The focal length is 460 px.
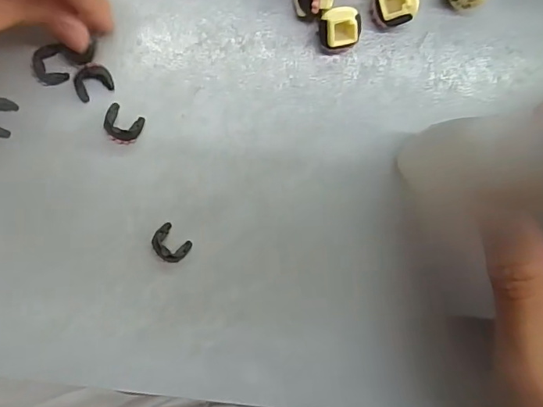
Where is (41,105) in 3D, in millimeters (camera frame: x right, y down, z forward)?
(-96, -41, 184)

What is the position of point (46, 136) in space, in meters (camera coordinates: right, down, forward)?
(-0.095, -0.028, 0.186)

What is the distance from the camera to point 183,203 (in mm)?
194

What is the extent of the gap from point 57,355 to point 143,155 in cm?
9.6

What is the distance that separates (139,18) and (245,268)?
11.3 cm

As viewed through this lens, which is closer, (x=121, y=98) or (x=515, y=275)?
(x=515, y=275)

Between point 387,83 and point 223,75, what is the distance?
0.221ft

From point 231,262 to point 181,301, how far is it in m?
0.03

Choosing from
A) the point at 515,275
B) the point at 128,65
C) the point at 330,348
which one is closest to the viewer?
the point at 515,275

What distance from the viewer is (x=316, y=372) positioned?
0.21 meters

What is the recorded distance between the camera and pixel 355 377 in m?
0.21

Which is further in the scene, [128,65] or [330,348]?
[330,348]

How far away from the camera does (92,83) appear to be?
18.3 centimetres

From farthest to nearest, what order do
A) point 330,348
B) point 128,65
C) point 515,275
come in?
1. point 330,348
2. point 128,65
3. point 515,275

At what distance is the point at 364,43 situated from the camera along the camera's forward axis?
19.2cm

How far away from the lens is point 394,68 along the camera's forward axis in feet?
0.64

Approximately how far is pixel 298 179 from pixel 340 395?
0.10m

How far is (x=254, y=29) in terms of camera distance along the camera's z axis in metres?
0.19

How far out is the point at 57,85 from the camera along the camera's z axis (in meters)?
0.18

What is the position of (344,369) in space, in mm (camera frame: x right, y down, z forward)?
(31, 73, 215)

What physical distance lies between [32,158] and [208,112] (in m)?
0.08

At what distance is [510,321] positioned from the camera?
0.16 m

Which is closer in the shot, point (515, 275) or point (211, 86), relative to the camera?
point (515, 275)
